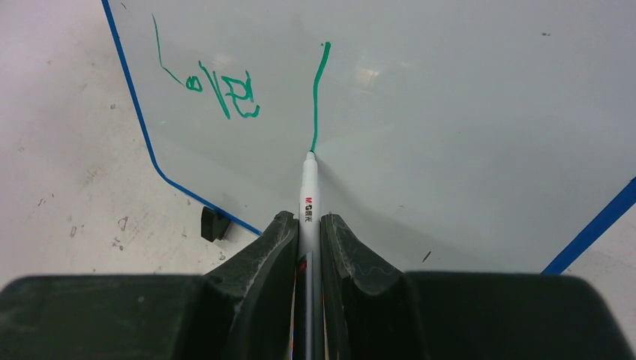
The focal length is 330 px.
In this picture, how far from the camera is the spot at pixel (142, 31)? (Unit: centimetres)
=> Depth: 20.6 centimeters.
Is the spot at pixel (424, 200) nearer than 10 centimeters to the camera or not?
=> no
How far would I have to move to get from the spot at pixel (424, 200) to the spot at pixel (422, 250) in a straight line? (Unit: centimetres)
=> I'd say 3.6 centimeters.
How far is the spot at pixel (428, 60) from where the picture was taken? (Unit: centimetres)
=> The depth is 12.6 centimeters.
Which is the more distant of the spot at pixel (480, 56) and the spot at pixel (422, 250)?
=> It's the spot at pixel (422, 250).
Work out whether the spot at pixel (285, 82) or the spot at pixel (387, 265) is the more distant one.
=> The spot at pixel (285, 82) sits farther back.
